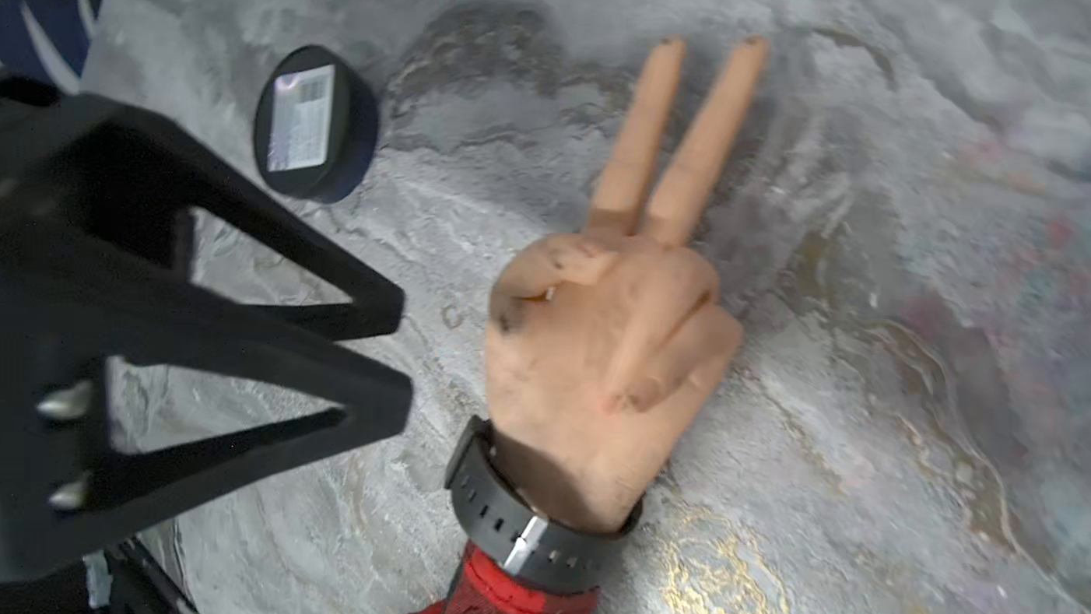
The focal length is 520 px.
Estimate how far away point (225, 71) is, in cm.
35.4
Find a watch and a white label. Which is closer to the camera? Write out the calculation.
Watch: at (550, 556), depth ≈ 17.5 cm
White label: at (306, 89), depth ≈ 29.5 cm
Compare the depths: 17.5 < 29.5
Closer: watch
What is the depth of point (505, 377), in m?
0.186
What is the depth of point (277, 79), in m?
0.304
